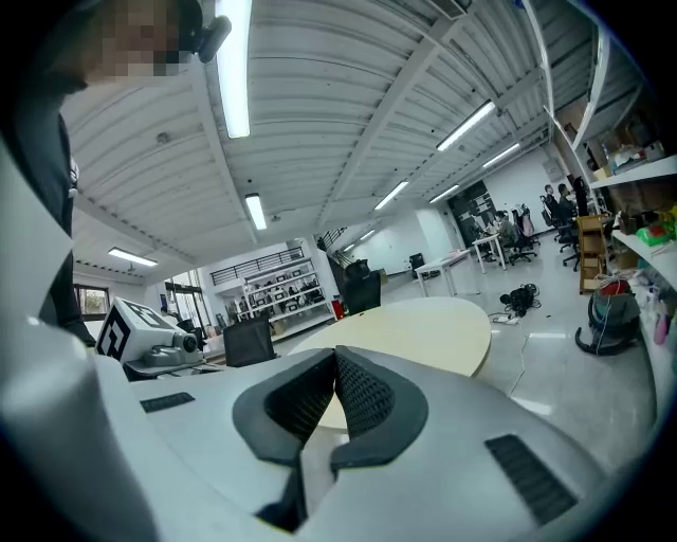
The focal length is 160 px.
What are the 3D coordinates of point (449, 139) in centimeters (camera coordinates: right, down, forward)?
(184.8, -209.6, 186.9)

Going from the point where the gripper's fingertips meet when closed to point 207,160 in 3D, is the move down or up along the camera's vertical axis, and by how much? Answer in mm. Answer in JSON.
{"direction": "up", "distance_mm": 1387}

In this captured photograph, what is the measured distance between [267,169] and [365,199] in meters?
2.743

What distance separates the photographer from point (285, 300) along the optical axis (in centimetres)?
394.2

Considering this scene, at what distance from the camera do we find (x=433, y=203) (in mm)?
4889

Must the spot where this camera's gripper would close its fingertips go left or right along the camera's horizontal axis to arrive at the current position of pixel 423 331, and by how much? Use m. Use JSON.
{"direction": "right", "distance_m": 0.378}

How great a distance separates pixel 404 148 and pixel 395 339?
11.114 ft

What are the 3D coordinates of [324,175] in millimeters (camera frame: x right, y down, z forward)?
(-216, -1729, 2759)

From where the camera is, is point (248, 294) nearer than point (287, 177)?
No

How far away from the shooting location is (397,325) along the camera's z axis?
78.1cm

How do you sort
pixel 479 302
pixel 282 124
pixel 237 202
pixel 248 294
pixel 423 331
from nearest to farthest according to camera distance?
pixel 423 331, pixel 282 124, pixel 479 302, pixel 237 202, pixel 248 294

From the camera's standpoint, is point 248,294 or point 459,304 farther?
point 248,294

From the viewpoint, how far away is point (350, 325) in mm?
1059

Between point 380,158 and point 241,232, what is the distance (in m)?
3.565

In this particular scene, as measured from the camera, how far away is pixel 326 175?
2.776 meters

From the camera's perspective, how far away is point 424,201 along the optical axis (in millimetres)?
4893

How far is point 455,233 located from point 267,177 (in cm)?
590.8

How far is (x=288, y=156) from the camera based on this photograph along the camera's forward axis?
202.2cm

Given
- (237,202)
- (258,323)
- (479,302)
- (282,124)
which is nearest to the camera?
(258,323)

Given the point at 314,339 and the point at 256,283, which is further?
the point at 256,283

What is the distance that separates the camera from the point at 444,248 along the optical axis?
15.075 feet

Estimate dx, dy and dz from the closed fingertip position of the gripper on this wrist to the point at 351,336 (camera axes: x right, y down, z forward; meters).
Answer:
(0.097, 0.334, 0.757)

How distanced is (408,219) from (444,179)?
1.891 metres

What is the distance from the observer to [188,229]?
247.3 cm

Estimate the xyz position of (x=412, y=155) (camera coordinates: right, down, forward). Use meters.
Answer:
(1.605, -2.370, 2.788)

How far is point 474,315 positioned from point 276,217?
3.209 meters

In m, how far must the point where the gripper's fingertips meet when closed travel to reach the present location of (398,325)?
0.779
